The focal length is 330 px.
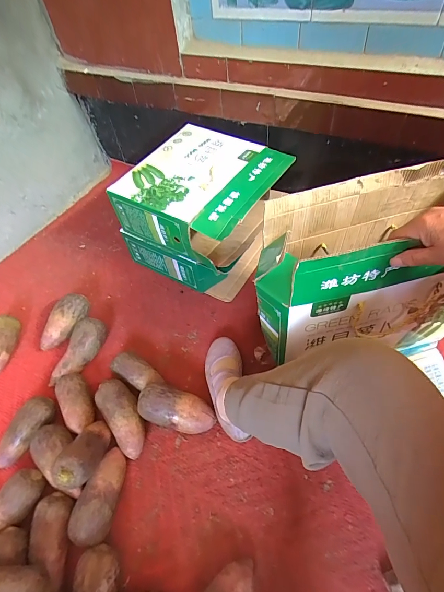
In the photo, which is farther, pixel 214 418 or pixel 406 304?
pixel 214 418

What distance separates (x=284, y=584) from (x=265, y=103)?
984mm

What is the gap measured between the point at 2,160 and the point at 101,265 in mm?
387

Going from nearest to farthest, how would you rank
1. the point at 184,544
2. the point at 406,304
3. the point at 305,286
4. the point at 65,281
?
the point at 305,286 → the point at 406,304 → the point at 184,544 → the point at 65,281

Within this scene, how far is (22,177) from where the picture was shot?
98.9 cm

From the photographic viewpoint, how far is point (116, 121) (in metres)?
1.03

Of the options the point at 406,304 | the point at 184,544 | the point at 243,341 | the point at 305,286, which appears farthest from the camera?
the point at 243,341

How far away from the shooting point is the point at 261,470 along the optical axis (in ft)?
2.15

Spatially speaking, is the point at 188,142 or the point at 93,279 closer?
the point at 188,142

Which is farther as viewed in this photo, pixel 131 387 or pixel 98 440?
pixel 131 387

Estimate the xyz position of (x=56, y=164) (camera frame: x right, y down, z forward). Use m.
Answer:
(-0.540, -0.429, 1.067)

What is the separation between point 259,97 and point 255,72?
0.05m

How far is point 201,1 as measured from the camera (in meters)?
0.70

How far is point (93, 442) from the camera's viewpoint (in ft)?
2.03

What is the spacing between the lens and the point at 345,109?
71.2 centimetres

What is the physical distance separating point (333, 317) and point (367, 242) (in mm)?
181

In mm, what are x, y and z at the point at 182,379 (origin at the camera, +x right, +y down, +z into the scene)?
(-97, 204, 793)

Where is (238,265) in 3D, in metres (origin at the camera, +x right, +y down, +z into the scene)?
(0.050, -0.089, 0.967)

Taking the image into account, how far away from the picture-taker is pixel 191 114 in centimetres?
88.6

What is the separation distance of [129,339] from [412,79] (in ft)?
2.77

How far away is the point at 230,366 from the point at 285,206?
385 millimetres

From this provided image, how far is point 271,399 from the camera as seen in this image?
1.373 feet

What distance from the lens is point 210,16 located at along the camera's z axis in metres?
0.72
